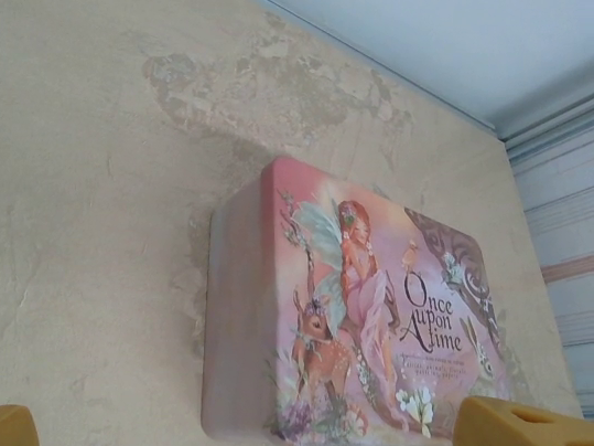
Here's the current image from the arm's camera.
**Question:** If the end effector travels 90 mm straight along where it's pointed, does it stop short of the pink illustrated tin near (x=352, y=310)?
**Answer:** yes

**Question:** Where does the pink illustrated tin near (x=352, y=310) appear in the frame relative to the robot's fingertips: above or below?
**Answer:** above

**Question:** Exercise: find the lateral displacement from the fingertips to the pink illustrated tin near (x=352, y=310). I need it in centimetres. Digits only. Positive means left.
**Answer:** -7.2

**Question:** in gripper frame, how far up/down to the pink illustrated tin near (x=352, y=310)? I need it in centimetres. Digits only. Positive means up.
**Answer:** -7.7

